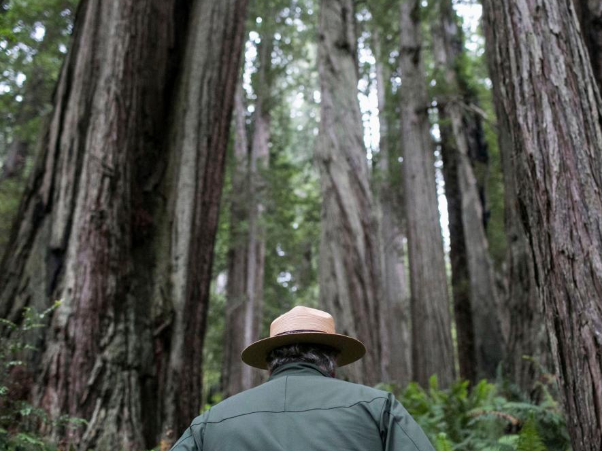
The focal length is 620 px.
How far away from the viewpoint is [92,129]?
242 inches

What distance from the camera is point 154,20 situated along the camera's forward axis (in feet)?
23.6

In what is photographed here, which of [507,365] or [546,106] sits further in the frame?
[507,365]

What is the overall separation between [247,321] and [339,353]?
14.2 meters

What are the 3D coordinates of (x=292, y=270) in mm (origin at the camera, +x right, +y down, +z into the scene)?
(-344, 1763, 24141)

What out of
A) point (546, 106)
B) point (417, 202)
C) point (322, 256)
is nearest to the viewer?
point (546, 106)

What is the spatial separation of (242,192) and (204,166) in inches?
463

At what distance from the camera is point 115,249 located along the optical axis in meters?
5.86

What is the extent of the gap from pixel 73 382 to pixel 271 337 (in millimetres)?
2841

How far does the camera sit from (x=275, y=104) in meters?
21.2

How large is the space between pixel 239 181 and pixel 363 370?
39.5ft

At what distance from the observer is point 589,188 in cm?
354

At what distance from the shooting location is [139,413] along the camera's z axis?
5.52 meters

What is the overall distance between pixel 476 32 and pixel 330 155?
42.6ft

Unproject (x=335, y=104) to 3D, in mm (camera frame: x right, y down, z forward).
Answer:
(495, -1757, 9015)

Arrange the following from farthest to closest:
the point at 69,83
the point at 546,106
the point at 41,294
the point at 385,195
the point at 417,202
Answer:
the point at 385,195 → the point at 417,202 → the point at 69,83 → the point at 41,294 → the point at 546,106

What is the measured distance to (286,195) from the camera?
2036 centimetres

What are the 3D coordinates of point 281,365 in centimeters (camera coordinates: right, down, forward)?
(-9, 68, 299)

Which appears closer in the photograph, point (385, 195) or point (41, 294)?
point (41, 294)

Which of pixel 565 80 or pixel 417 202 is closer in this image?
pixel 565 80

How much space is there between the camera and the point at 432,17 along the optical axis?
1562 centimetres

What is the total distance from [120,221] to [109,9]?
8.10 feet

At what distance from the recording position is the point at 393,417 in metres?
2.54
